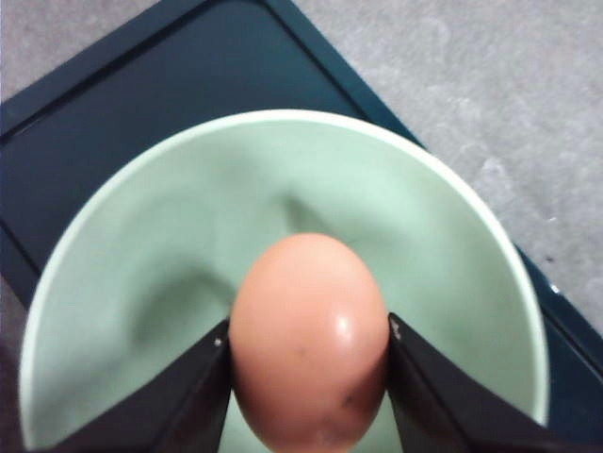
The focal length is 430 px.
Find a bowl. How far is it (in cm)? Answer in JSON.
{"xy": [147, 266], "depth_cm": 14.2}
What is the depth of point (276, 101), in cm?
18.8
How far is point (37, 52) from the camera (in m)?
0.191
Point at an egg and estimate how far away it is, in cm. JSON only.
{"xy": [308, 334], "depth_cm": 9.9}
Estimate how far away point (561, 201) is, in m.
0.190
